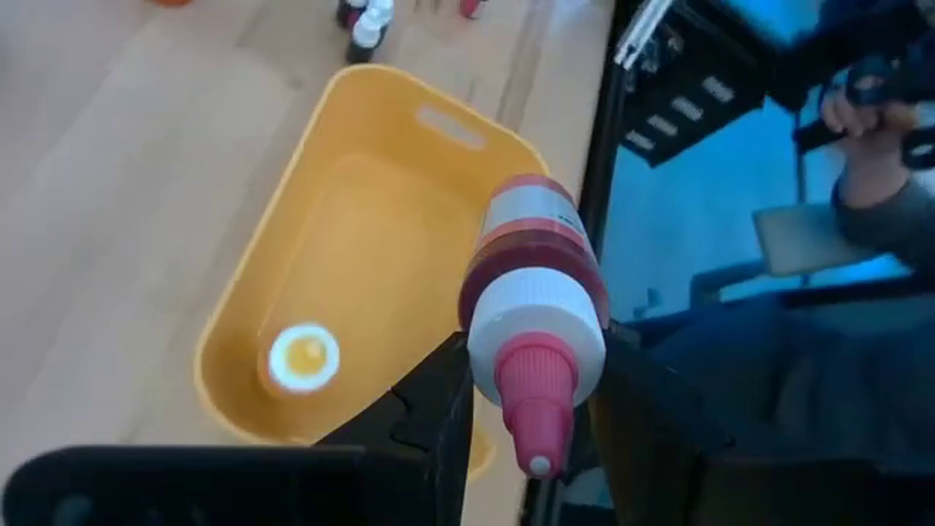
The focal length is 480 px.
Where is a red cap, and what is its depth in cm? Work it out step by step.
Position in the image: (536, 370)
Endpoints: (536, 332), (536, 477)
Apparent size = 477 − 332 = 145 px
True size ≈ 2.6 cm
Depth = focal length × true size / apparent size = 480 × 2.6 / 145 = 8.6 cm
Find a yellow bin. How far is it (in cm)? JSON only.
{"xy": [352, 268], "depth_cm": 31.4}
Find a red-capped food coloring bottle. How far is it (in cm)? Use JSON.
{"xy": [533, 307], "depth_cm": 9.0}
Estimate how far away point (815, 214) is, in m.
0.554
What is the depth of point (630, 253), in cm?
148.2
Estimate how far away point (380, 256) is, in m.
0.325
